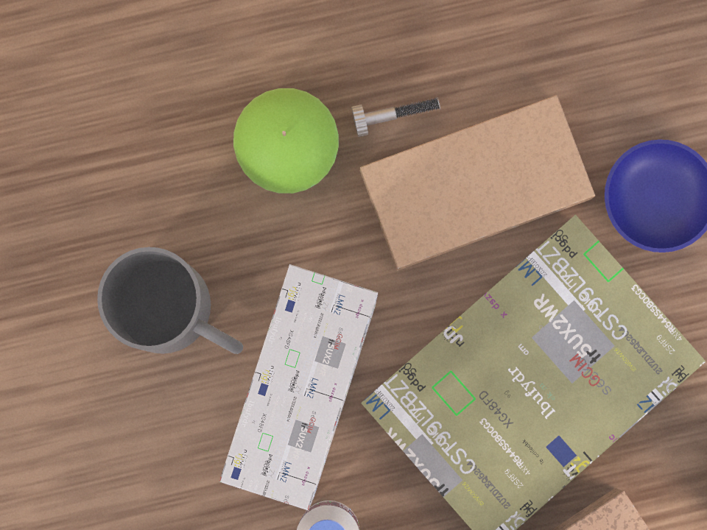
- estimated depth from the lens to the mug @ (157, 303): 5.1 feet
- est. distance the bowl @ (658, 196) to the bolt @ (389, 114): 0.7 feet
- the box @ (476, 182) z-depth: 5.0 feet
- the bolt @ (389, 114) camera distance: 5.0 feet
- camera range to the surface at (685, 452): 5.0 feet
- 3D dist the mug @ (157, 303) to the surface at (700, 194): 1.4 feet
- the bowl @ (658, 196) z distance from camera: 5.1 feet
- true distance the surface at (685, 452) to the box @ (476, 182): 0.9 feet
